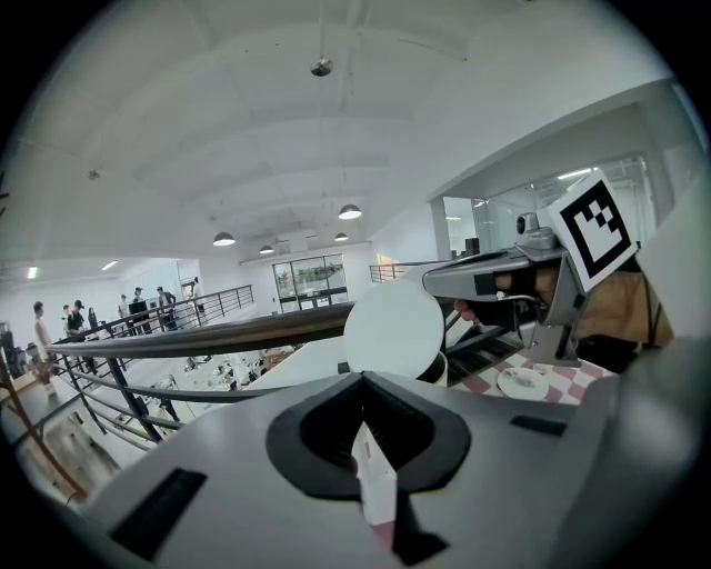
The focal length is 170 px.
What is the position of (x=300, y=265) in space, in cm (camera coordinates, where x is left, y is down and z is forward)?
(222.0, -86.2, 626.4)

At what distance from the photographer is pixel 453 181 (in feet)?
6.769

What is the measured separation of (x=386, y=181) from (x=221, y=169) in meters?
3.791

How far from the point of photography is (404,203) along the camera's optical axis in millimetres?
3494

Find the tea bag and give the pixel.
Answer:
[377,481]

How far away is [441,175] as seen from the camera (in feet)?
7.057

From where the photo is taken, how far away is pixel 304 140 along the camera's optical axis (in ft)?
7.891

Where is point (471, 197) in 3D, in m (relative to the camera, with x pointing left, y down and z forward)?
(-2.512, -1.995, 3.030)

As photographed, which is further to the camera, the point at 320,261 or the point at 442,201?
the point at 320,261

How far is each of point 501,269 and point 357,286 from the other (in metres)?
6.457

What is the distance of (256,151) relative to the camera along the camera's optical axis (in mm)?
2341

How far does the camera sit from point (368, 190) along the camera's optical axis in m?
4.585

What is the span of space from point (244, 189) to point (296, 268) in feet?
11.209

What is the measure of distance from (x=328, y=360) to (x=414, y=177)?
11.380 feet

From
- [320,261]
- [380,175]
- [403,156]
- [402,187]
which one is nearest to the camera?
[403,156]

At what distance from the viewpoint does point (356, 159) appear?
3138 mm

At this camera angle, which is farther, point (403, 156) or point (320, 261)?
point (320, 261)

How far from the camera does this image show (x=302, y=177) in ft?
11.397
